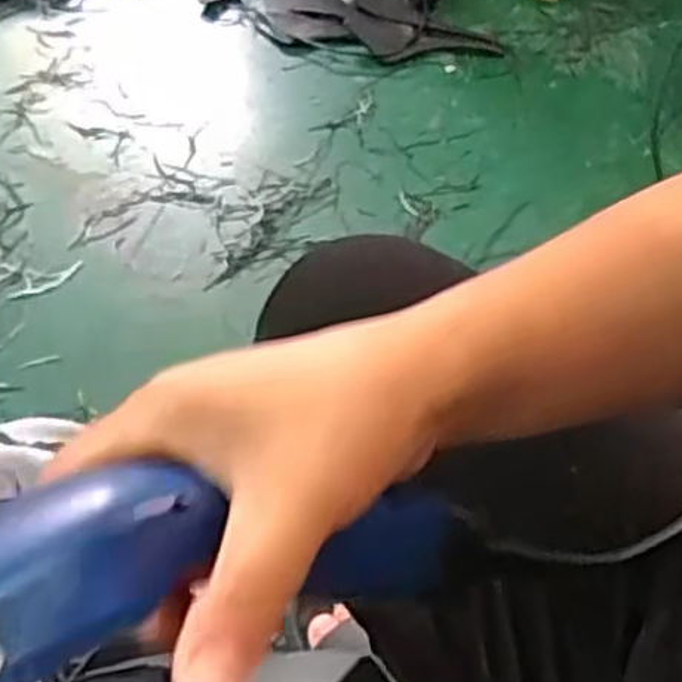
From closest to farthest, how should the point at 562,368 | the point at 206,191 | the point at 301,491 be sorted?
the point at 301,491 < the point at 562,368 < the point at 206,191

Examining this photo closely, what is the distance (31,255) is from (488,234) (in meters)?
0.515

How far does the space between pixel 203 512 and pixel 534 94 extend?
1106 millimetres

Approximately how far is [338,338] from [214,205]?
852 millimetres

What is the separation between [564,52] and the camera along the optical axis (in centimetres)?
131.7

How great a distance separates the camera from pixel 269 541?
25.5 centimetres

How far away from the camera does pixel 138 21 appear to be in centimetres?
136.0

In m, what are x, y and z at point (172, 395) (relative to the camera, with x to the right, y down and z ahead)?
(-0.048, 0.015, 0.284)

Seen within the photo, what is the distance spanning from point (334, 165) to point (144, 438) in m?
0.923

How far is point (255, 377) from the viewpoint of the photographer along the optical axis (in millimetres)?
285

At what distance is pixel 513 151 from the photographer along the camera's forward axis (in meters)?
1.194

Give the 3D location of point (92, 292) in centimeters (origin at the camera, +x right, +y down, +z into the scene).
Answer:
(-26.6, -5.5, 104.7)

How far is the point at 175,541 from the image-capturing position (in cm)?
26.6

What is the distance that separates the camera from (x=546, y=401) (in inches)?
12.60

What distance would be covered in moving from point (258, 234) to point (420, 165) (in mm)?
228

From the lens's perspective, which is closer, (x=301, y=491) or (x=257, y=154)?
(x=301, y=491)

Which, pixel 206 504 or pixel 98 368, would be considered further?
pixel 98 368

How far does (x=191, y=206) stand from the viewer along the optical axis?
3.682ft

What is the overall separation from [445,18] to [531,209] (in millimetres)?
402

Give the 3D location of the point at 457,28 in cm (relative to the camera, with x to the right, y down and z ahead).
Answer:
(17.2, -46.6, 134.3)

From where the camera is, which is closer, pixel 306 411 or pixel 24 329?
pixel 306 411

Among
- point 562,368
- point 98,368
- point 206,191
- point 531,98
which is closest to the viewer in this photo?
point 562,368

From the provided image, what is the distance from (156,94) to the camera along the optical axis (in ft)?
4.067
